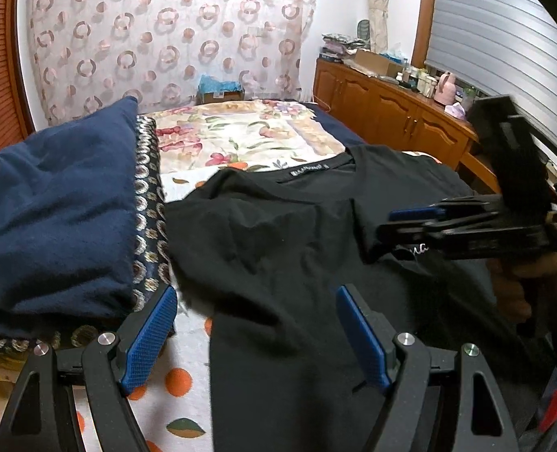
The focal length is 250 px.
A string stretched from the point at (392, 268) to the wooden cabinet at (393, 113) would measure one hundred forty-four centimetres.
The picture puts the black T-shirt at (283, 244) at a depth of twenty centimetres.
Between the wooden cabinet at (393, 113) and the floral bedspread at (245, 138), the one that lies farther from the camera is the wooden cabinet.
